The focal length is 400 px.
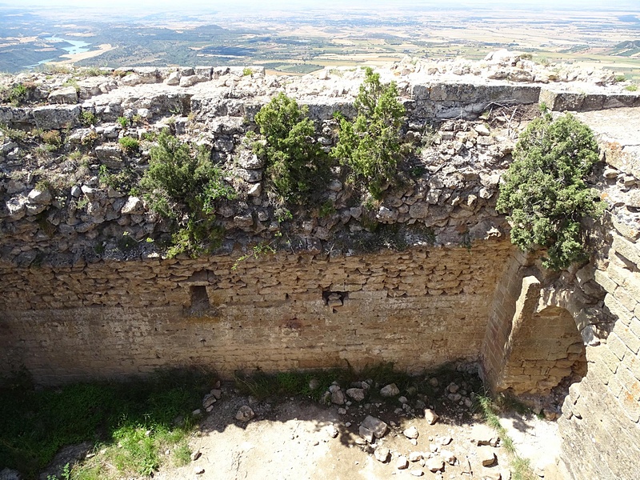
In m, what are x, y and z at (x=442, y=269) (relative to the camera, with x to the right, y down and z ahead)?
(1.91, 0.46, 6.28)

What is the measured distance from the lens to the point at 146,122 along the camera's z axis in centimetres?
618

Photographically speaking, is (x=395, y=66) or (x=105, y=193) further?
(x=395, y=66)

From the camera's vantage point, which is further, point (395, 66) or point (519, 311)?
point (395, 66)

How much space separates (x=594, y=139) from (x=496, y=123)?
140 cm

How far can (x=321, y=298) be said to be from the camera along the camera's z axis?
6504 mm

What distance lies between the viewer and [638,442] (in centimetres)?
425

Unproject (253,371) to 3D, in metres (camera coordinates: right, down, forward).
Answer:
(-1.21, 2.38, 7.30)

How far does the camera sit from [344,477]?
232 inches

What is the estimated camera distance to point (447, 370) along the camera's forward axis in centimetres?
733

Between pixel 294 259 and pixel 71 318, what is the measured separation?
12.5 feet

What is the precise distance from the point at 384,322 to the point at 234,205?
3.14 m

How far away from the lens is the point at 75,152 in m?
5.87

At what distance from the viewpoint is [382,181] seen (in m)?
5.77

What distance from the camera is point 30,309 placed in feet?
21.2

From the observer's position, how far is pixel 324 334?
6.93 m

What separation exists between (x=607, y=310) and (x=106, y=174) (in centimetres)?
682

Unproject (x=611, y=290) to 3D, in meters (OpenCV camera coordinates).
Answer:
(3.33, 0.57, 4.60)

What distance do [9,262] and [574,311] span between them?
25.8 ft

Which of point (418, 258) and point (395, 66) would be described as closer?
point (418, 258)

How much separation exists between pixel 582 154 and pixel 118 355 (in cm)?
766
